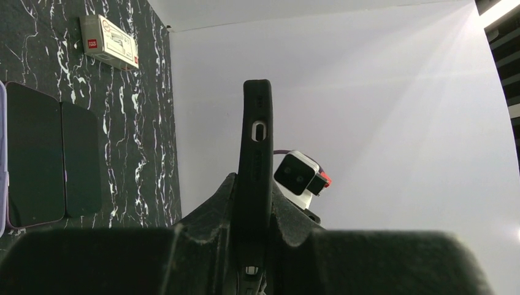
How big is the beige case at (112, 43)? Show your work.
Actual size ≈ 10.6 cm
Edges: (80, 29), (138, 55)
Size in pixels = √((138 − 80)² + (55 − 29)²) = 64 px
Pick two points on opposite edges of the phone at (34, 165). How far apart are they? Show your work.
Actual size ≈ 14.5 cm
Edges: (34, 89), (35, 225)
Size in pixels = √((35 − 34)² + (225 − 89)²) = 136 px
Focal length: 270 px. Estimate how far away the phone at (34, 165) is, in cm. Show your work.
Depth = focal length × actual size / size in pixels = 270 × 14.5 / 136 = 28.8 cm
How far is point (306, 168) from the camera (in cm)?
31.6
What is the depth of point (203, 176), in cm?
79.5
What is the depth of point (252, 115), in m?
0.11
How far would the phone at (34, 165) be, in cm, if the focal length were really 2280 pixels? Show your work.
Depth = focal length × actual size / size in pixels = 2280 × 14.5 / 136 = 243.1 cm
